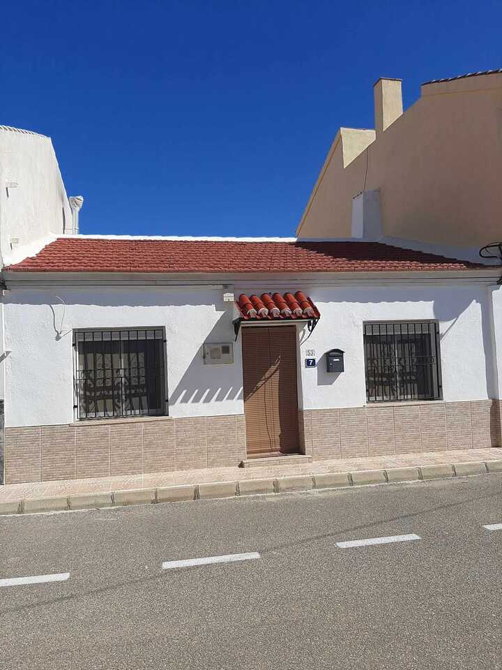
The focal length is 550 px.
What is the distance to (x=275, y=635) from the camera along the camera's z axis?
3.51m

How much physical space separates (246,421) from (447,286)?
4.27 meters

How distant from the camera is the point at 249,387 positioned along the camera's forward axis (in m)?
9.18

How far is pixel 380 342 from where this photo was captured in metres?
9.73

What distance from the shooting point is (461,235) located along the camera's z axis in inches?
454

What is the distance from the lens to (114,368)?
28.5 feet

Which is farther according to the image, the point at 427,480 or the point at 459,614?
the point at 427,480

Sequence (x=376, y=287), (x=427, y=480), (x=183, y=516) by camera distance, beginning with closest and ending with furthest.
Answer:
(x=183, y=516) < (x=427, y=480) < (x=376, y=287)

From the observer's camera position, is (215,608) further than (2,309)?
No

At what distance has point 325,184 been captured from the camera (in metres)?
18.4

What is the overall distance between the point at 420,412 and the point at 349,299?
7.55ft

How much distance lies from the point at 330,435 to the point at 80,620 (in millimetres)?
5903

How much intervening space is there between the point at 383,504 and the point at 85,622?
13.1 ft

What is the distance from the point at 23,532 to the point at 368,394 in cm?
586

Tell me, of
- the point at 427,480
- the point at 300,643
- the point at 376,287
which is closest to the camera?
the point at 300,643

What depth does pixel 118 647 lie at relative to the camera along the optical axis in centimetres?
343

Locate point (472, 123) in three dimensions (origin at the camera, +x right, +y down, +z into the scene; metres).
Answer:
(4.44, -4.24, 11.12)

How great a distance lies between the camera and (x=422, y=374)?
9.87 m

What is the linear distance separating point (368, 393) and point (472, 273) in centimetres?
283

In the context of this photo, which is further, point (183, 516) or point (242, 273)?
point (242, 273)

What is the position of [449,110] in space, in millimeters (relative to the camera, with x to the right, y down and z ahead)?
(4247, -4799, 11875)

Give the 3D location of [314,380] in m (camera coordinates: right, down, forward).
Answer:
(1.06, 0.75, 9.20)

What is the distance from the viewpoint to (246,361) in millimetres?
9172
